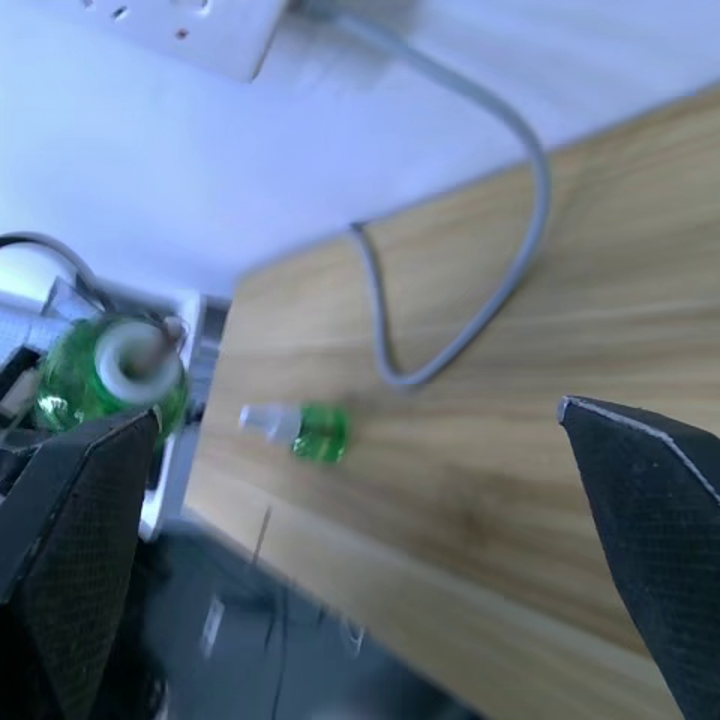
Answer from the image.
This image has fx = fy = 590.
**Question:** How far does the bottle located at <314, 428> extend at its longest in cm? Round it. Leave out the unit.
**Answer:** 7

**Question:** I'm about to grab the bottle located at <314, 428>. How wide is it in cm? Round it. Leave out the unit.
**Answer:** 4

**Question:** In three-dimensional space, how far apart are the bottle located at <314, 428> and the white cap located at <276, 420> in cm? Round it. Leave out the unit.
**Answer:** 3

